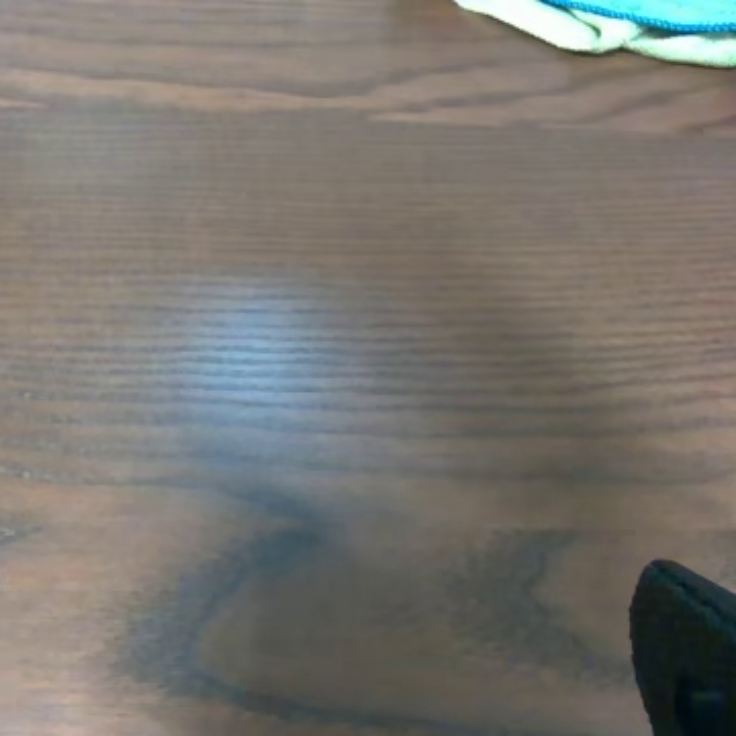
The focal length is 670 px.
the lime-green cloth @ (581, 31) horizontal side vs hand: Right
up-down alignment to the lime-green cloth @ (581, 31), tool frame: Up: 3.4 in
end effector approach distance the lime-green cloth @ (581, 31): 11.1 in
